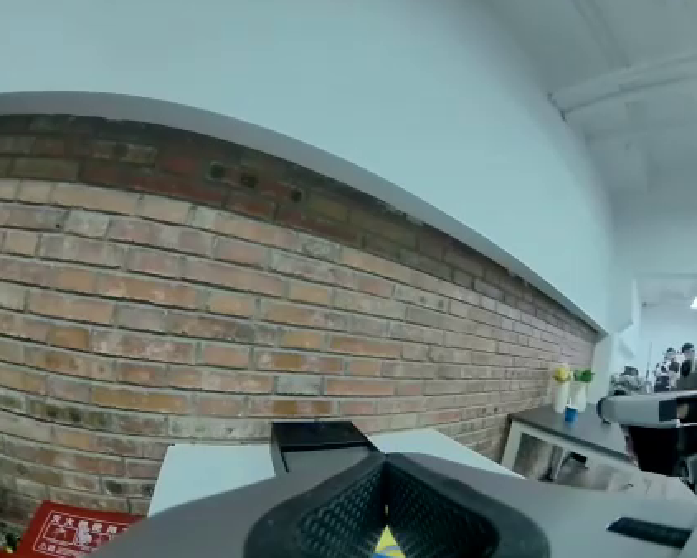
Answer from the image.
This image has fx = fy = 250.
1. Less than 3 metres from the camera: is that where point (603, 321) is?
yes
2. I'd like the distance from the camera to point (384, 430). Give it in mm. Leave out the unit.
661
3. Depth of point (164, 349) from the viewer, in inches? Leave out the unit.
18
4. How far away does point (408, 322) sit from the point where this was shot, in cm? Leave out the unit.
74
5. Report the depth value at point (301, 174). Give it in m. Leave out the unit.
0.63
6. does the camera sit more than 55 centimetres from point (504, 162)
yes
